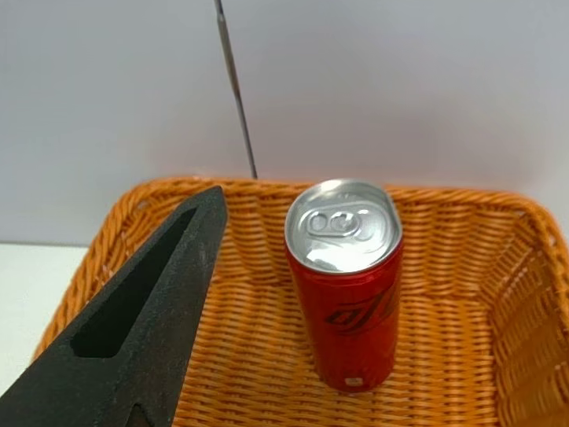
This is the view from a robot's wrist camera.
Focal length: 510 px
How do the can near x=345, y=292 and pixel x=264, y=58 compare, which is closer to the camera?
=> The can near x=345, y=292.
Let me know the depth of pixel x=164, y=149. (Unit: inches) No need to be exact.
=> About 14 inches.
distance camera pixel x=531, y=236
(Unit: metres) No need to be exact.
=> About 0.31 metres.
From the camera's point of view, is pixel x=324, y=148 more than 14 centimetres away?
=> Yep.
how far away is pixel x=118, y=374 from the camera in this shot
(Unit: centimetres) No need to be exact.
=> About 7 centimetres.
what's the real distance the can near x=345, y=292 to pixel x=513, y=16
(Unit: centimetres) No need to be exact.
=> About 17 centimetres.
